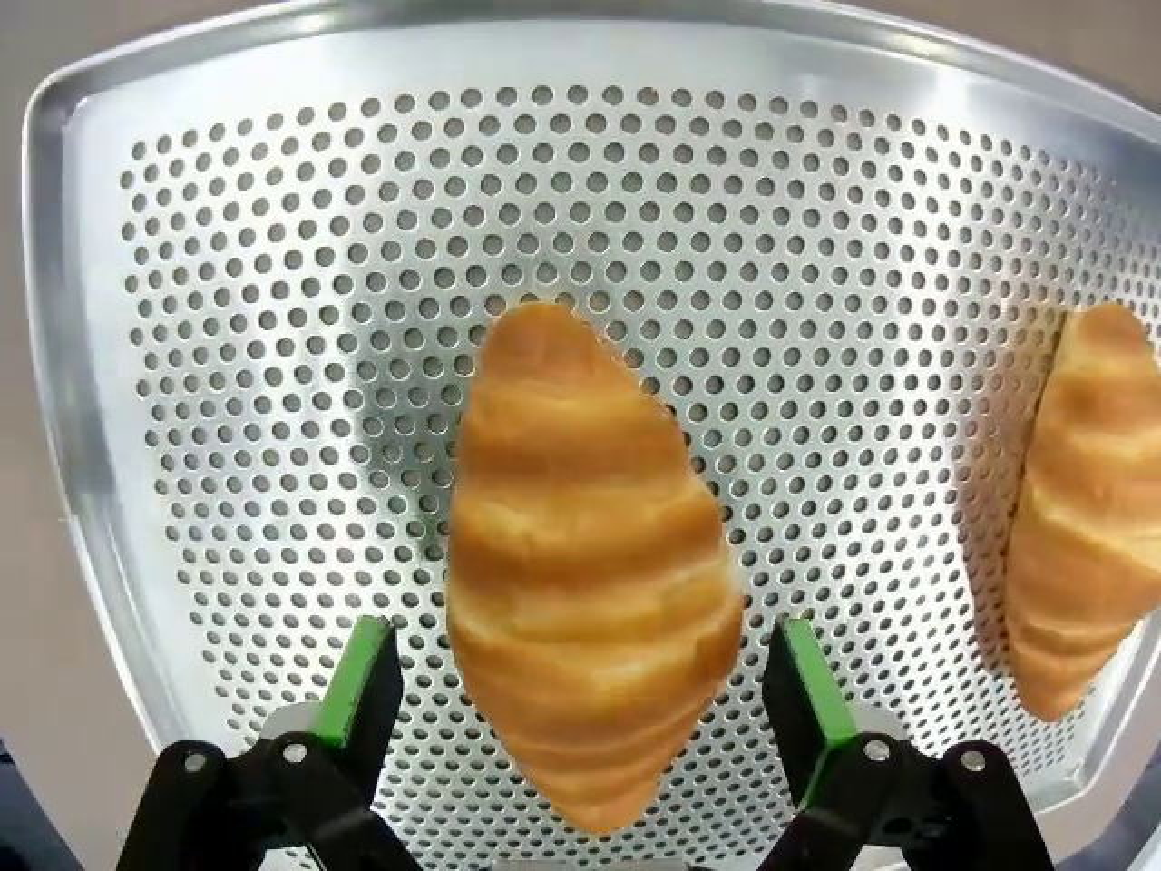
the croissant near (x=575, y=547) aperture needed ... 0.062 meters.
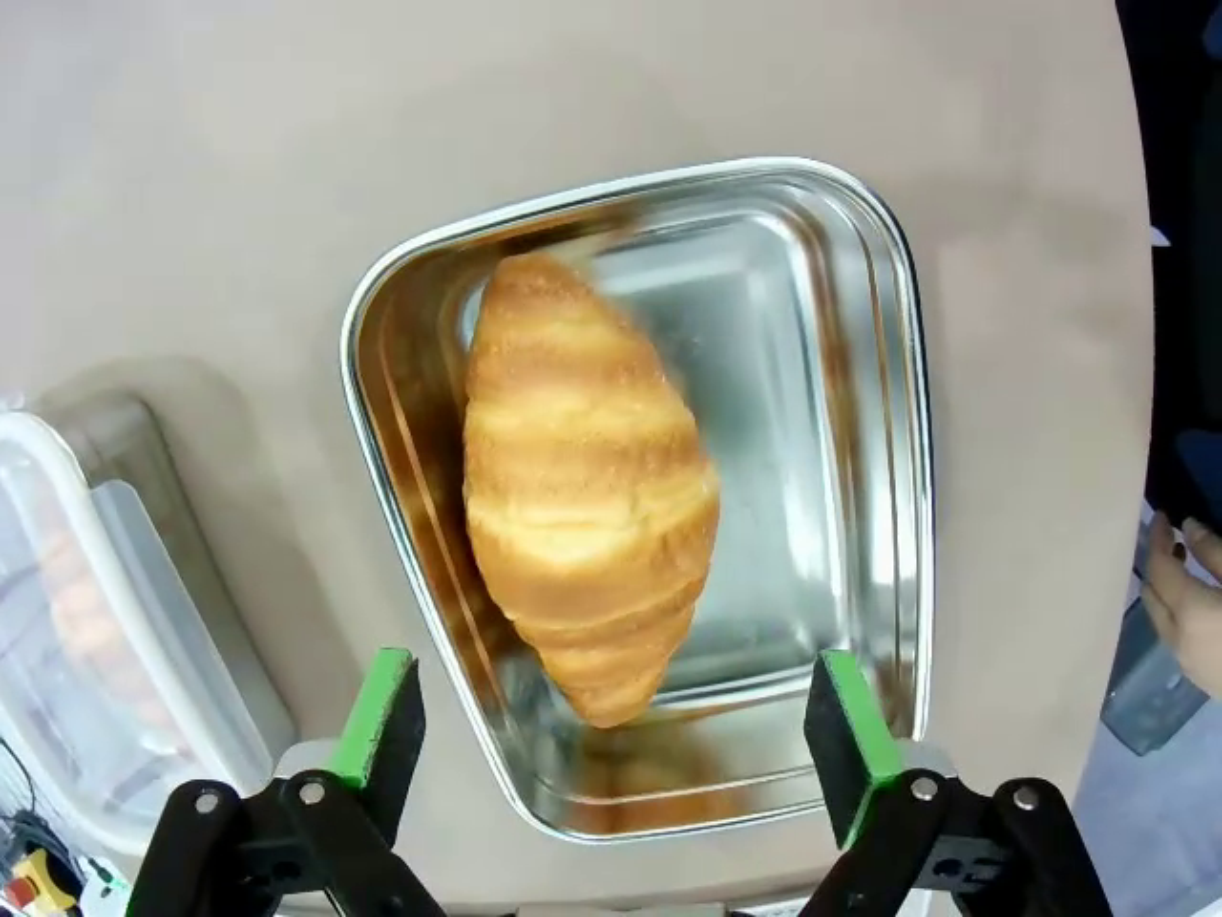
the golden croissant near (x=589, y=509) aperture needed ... 0.067 meters.
